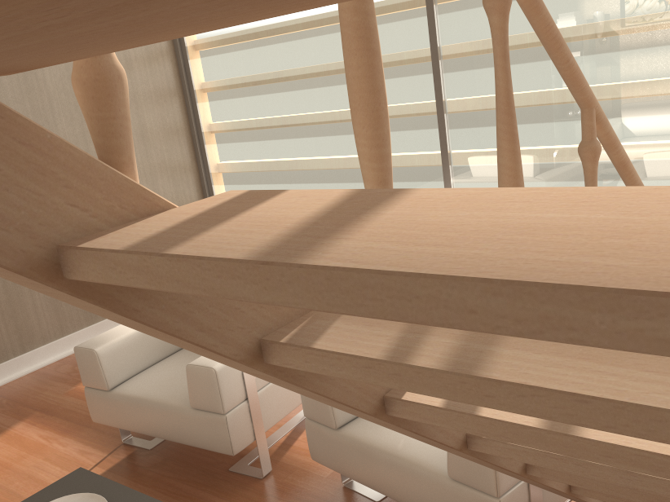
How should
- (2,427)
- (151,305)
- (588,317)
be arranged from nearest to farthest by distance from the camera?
(588,317) < (151,305) < (2,427)

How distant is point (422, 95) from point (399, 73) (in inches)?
7.9

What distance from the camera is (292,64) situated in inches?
192

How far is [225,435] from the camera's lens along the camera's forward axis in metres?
2.84

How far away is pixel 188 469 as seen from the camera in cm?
318

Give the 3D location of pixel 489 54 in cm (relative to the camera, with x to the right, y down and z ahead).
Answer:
(84, -107, 400)

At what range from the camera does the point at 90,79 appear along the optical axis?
0.65 m

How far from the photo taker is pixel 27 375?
459 centimetres

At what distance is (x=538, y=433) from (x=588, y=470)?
27 centimetres

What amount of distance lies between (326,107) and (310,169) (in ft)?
1.51

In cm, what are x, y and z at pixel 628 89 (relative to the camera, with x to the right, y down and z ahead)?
(144, -79, 361)

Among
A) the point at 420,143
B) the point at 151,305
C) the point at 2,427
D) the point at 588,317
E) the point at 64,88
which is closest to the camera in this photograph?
the point at 588,317

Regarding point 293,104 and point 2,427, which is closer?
point 2,427

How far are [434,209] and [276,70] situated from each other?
4.63m

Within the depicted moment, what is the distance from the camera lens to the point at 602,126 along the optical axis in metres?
1.71

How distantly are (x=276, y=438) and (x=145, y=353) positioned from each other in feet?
2.41

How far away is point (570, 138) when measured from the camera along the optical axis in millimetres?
3857

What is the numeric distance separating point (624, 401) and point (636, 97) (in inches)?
134

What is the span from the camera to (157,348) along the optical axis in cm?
343

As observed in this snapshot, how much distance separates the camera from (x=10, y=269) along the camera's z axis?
58 cm

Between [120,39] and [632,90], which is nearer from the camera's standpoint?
[120,39]

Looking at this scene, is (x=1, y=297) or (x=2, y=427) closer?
(x=2, y=427)

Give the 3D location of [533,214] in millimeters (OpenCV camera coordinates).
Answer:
(128, -23, 470)
